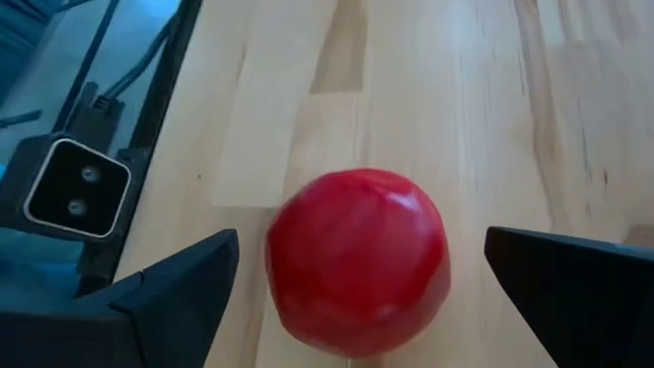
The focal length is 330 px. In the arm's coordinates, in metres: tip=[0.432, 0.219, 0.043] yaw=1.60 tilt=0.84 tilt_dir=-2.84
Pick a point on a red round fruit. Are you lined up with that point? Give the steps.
Red round fruit: pixel (358, 260)
Spot straight below the gripper: (364, 241)
Error right in the picture ≈ 0.000 m
Error up in the picture ≈ -0.008 m
Picture right, in the arm's axes = (cos(yaw), sin(yaw)) = (cos(1.60), sin(1.60)) = (-0.029, 1.000)
Picture up, in the arm's axes = (-sin(yaw), cos(yaw)) = (-1.000, -0.029)
Move = error right × picture right + error up × picture up = 0.000 × (-0.029, 1.000) + (-0.008) × (-1.000, -0.029) = (0.008, 0.000) m
Target = tip + move = (0.432, 0.219) + (0.008, 0.000) = (0.440, 0.219) m
Distance to move = √(0.008² + 0.000²) = 0.008 m
Lined up (within 0.02 m)? 0.008 < 0.02, so yes
